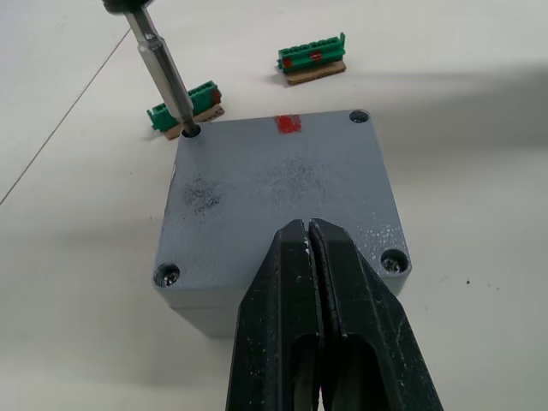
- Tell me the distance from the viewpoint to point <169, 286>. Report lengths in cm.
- 9.8cm.
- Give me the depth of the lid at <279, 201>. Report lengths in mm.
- 110mm.
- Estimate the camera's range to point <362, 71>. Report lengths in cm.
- 24.4cm.
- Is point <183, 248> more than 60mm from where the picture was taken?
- Yep.
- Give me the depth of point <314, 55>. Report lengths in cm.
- 23.1cm.
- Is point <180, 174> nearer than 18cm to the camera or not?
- Yep.
